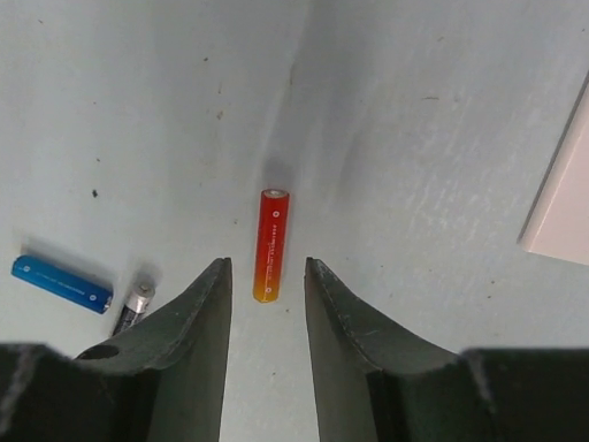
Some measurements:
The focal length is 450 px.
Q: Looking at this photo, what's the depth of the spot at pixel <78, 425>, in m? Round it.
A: 0.04 m.
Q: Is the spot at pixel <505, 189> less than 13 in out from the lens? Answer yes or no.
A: Yes.
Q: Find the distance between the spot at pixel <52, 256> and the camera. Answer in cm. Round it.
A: 19 cm.
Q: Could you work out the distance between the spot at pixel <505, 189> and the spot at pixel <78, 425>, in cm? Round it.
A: 15 cm.
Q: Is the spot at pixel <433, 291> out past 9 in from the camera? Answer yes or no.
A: No.
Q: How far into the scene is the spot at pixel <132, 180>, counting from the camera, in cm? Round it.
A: 17 cm.
